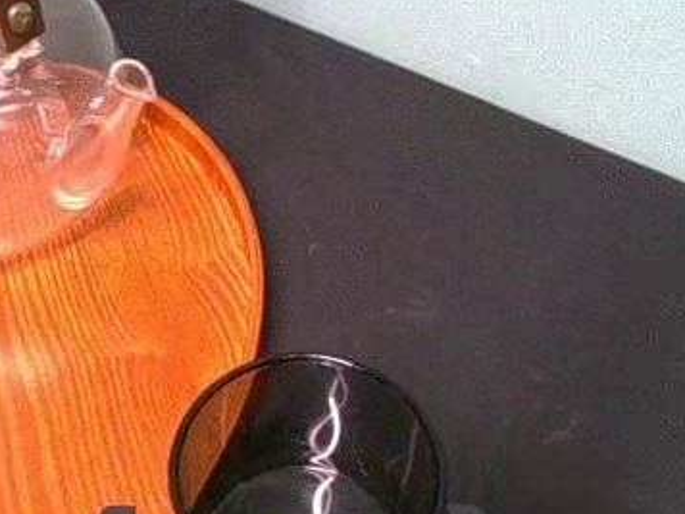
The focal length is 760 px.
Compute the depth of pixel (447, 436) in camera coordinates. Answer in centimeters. 25.0 cm
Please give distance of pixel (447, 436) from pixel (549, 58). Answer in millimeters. 191 mm
